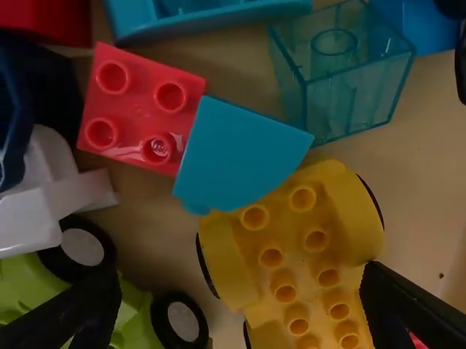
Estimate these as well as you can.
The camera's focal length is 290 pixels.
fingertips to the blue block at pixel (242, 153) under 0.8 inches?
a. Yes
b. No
b
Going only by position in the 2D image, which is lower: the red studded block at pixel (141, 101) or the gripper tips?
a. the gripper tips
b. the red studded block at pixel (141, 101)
a
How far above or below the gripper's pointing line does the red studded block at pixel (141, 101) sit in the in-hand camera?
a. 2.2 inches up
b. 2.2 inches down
a
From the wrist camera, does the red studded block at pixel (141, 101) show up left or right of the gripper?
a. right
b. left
b
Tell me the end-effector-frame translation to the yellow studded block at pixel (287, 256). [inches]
0.7 inches right, 0.1 inches up, 0.4 inches forward
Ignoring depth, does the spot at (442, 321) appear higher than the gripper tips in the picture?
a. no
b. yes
a
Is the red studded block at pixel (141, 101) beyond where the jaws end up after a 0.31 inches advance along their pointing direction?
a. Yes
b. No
a
